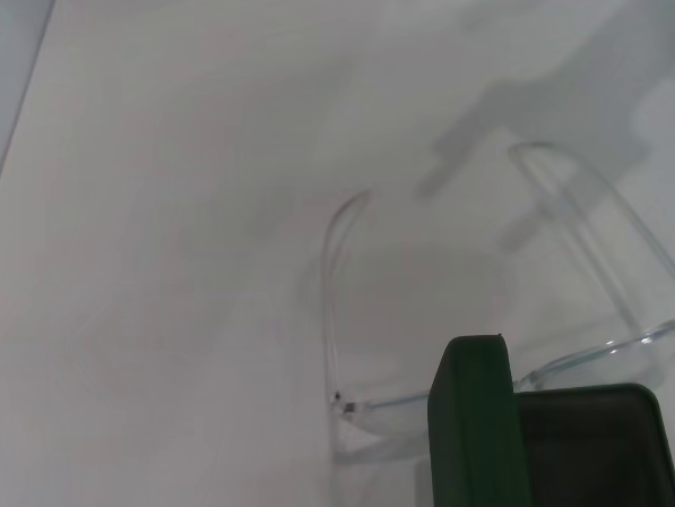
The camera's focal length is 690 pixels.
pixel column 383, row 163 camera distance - 39.7 centimeters
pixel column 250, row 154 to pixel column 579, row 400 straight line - 24.9 centimeters
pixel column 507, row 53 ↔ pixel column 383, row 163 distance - 9.8 centimeters
